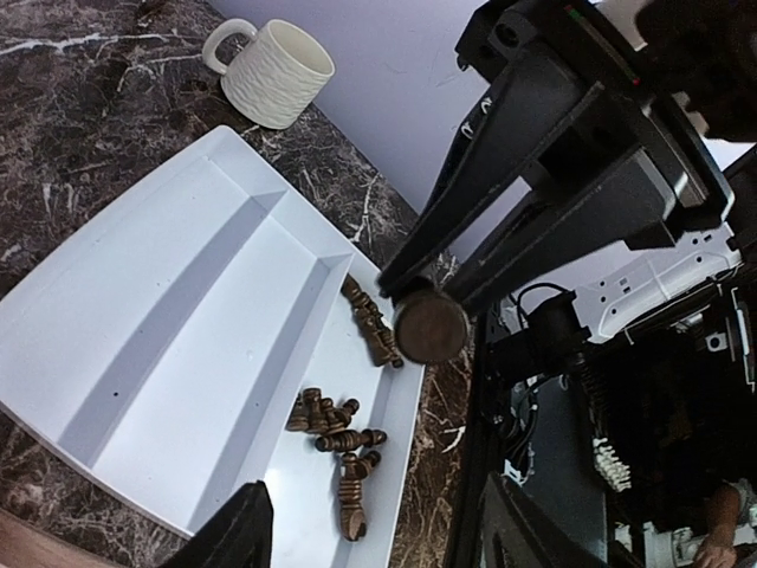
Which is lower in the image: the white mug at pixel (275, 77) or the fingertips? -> The fingertips are lower in the image.
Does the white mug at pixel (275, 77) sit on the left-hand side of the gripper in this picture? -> yes
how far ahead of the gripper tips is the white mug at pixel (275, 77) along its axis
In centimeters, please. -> Roughly 34.5 cm.
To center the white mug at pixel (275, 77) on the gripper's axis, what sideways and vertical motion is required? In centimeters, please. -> The gripper should go 9.6 cm left and 12.9 cm up.
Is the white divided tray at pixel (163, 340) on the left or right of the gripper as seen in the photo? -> The answer is left.
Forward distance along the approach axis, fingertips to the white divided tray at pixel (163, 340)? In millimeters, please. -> That'd be 129 mm.
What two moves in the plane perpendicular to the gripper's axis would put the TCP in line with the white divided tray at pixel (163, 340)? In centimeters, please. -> It's 12.8 cm left and 3.5 cm down.
